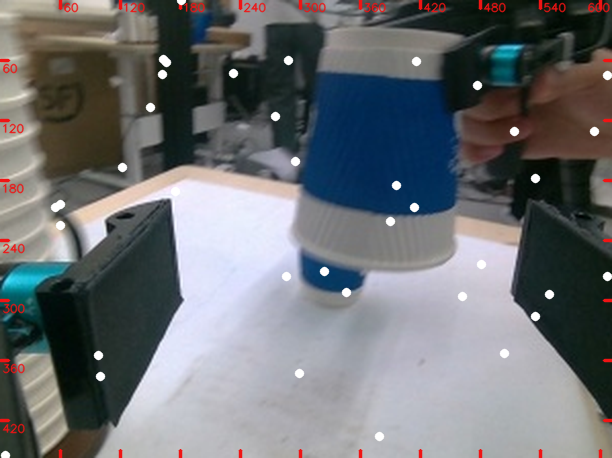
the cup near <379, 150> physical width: 0.066 m.
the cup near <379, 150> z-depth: 0.178 m.
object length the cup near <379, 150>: 0.100 m.
